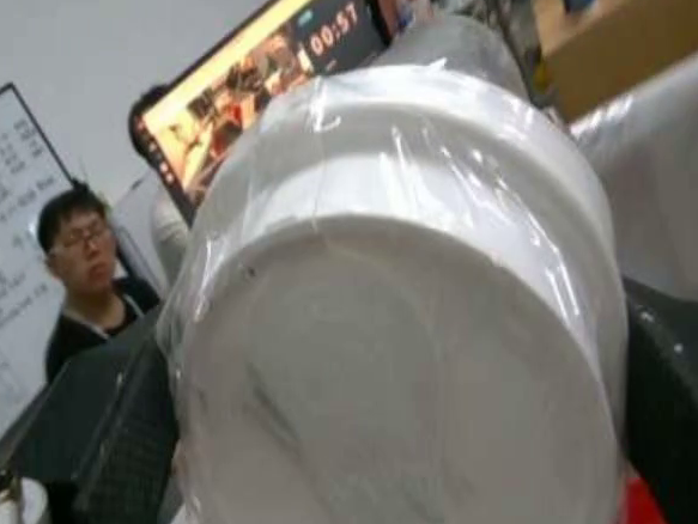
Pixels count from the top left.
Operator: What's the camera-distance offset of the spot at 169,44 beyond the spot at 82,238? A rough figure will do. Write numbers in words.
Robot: Six feet.
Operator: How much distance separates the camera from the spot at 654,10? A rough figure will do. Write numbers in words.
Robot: Four feet.
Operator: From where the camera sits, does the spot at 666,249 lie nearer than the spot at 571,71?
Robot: Yes.
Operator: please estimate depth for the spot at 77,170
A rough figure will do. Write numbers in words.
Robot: Nine feet.
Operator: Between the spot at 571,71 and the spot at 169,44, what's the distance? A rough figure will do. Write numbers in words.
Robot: Nine feet.
